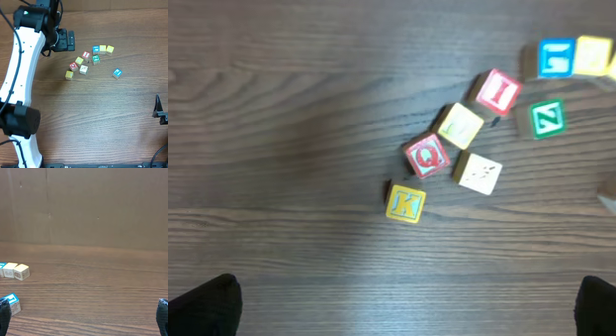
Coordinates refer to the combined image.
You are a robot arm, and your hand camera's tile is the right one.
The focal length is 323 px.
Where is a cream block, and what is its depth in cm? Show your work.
Location: (478, 173)
Opposite edges: (470, 188), (482, 157)
Size in pixels = √((482 − 470)² + (188 − 157)²) = 33 px
Physical size ≈ 2.9 cm
Distance = focal length × physical size / size in pixels = 323 × 2.9 / 33 = 28.4 cm
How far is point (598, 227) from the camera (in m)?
0.334
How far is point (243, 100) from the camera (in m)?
0.281
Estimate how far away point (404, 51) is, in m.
0.285
